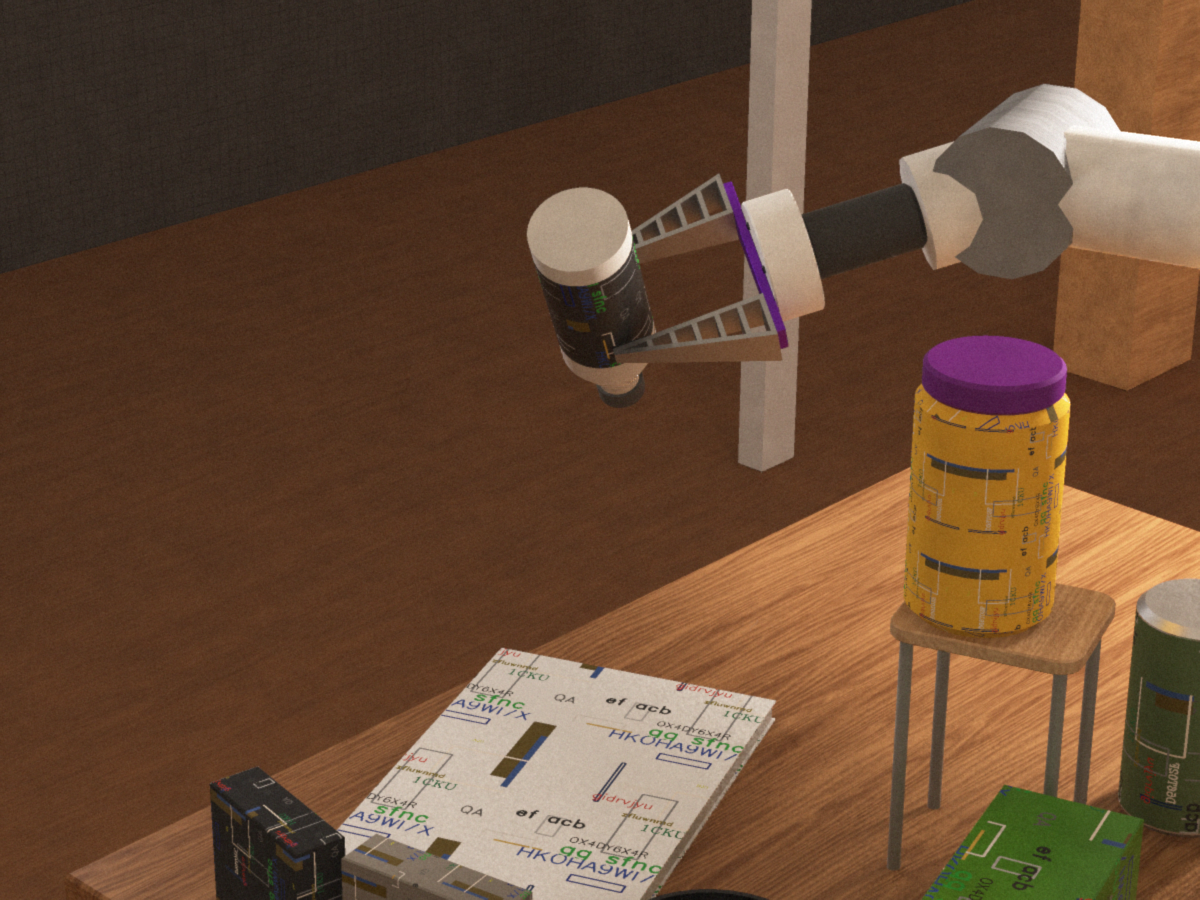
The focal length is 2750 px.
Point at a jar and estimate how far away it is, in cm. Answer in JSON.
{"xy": [986, 486], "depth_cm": 129.6}
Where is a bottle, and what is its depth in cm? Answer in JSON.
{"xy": [592, 287], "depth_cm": 159.5}
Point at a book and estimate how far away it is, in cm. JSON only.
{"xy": [566, 777], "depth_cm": 146.1}
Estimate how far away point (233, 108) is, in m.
4.847
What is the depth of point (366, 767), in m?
1.494
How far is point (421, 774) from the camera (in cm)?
146.3
